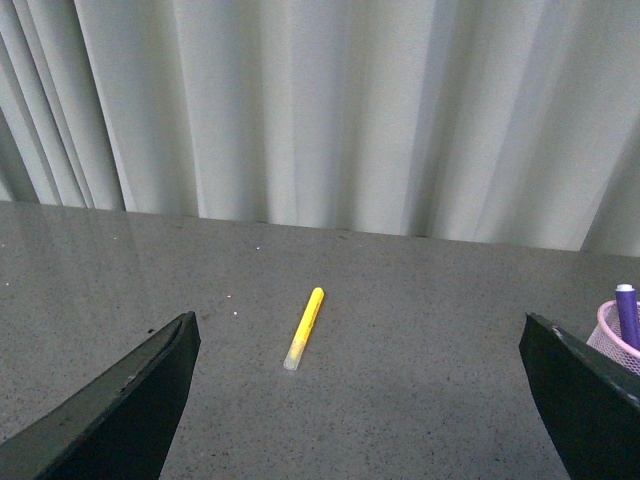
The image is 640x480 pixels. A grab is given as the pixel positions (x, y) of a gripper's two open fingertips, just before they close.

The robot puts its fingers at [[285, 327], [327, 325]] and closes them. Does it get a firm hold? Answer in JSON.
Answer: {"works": true}

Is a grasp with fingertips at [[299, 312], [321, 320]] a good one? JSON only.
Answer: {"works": true}

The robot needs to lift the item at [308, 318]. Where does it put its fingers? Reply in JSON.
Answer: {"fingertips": [[292, 323], [321, 329]]}

